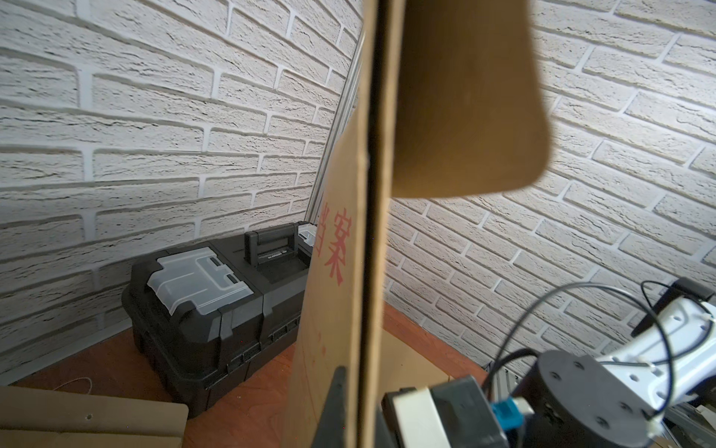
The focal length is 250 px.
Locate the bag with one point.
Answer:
(332, 310)

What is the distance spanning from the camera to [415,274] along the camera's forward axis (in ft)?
2.659

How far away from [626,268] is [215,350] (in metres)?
0.856

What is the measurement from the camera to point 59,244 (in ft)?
1.177

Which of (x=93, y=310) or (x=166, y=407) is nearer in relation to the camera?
(x=166, y=407)

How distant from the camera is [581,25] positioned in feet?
1.715

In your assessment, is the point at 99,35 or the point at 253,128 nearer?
the point at 99,35

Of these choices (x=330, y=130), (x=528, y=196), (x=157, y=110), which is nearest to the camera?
(x=157, y=110)

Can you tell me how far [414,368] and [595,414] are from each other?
513mm

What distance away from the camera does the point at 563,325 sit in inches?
26.06

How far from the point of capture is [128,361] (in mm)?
418

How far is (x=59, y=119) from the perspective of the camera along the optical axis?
30.5 centimetres

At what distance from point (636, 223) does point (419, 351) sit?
0.566 meters

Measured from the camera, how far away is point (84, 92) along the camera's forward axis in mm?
312

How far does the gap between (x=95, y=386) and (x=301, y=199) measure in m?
0.602

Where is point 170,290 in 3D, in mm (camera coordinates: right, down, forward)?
(-249, 76, 343)

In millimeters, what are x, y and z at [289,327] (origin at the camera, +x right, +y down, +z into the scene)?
(-117, 169, 469)

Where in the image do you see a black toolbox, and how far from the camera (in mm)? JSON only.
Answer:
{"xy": [201, 302], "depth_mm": 347}

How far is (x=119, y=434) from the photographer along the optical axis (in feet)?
1.047
